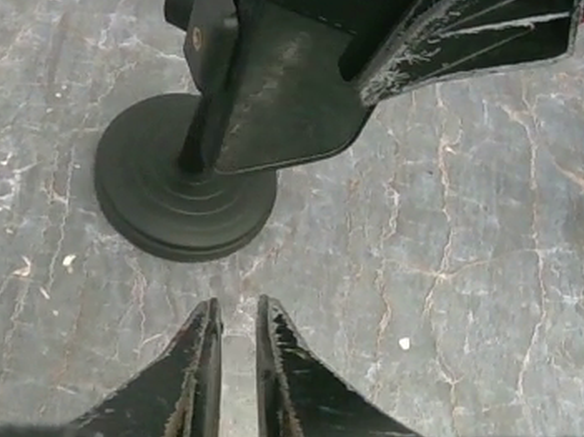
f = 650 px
Estimate the camera's range to the black round-based clamp stand at (x=182, y=215).
379 millimeters
How big is the sideways gap from the hand to the black round-based clamp stand at (x=182, y=215), and which way?
35 millimeters left
